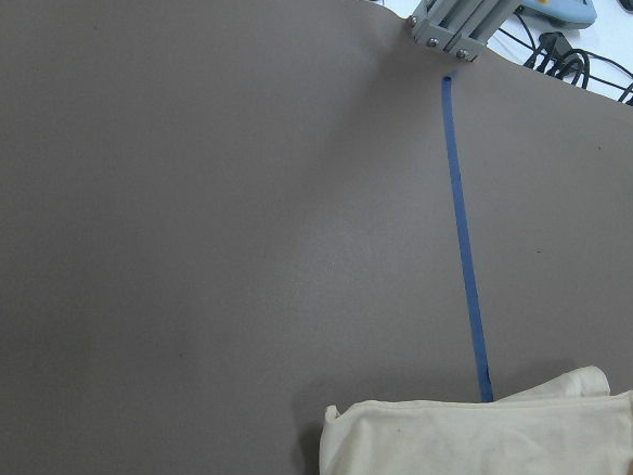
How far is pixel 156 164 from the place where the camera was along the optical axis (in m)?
0.311

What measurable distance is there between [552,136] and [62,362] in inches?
17.74

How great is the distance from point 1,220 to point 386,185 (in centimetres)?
24.3

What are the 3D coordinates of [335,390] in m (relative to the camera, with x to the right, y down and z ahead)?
(0.011, 0.089, 0.293)

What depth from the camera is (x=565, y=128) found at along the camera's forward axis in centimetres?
49.5

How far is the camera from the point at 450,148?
1.372 ft

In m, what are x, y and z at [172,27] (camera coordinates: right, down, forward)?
(-0.102, -0.149, 0.361)

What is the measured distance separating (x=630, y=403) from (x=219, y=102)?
0.361 metres

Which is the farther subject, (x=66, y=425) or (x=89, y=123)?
(x=89, y=123)

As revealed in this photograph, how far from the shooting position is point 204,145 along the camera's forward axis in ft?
1.080

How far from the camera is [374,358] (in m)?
0.311

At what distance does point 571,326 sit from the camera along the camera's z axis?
15.16 inches

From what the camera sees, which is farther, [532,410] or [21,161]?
[532,410]

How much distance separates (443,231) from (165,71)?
0.746ft

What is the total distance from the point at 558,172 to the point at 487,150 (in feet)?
0.267

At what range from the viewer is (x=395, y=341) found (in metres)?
0.321

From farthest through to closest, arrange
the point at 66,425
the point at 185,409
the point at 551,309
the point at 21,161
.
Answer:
1. the point at 551,309
2. the point at 21,161
3. the point at 185,409
4. the point at 66,425

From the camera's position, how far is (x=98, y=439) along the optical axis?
0.239m

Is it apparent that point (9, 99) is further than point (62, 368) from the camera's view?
Yes

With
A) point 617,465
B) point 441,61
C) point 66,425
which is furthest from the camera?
point 441,61

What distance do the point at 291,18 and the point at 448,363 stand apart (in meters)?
0.293

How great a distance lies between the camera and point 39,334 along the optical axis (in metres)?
0.248

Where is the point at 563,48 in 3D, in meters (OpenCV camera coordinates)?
(0.366, -0.281, 0.740)
